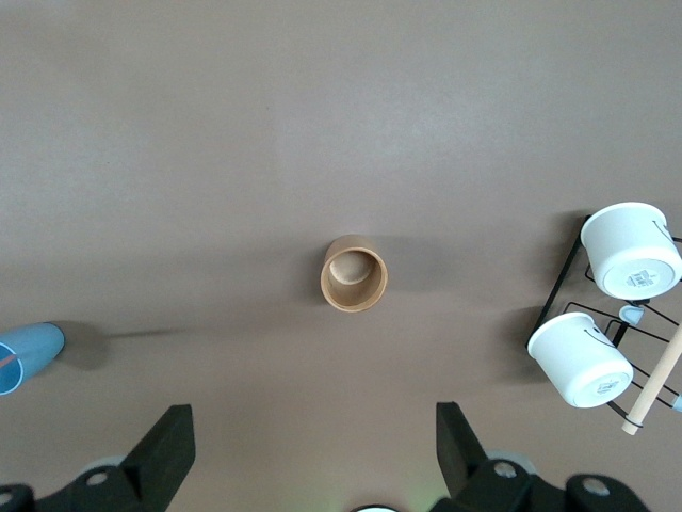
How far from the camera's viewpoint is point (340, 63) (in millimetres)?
570

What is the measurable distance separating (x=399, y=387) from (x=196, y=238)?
39.3 centimetres

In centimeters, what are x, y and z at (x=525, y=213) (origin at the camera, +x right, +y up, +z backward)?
(27.0, 6.5, -60.8)

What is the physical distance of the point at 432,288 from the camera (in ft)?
2.070

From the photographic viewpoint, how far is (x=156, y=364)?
0.656m

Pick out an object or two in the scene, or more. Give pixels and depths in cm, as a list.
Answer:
- blue cup (28, 357): 55.5 cm

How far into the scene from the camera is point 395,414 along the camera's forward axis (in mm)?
671

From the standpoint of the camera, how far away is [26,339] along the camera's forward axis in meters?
0.573

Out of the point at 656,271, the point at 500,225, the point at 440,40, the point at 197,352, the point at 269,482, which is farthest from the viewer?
the point at 269,482

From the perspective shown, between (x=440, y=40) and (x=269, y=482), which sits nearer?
(x=440, y=40)

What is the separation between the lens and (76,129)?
589 millimetres

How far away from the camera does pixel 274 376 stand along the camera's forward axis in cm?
65.9

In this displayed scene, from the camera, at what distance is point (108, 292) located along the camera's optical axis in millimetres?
634

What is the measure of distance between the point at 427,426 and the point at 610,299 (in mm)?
347

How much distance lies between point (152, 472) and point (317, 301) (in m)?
0.519

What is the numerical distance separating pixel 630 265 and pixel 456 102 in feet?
0.999

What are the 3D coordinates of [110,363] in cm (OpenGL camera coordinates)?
(-37.4, -16.9, -65.6)

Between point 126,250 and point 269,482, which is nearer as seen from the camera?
point 126,250
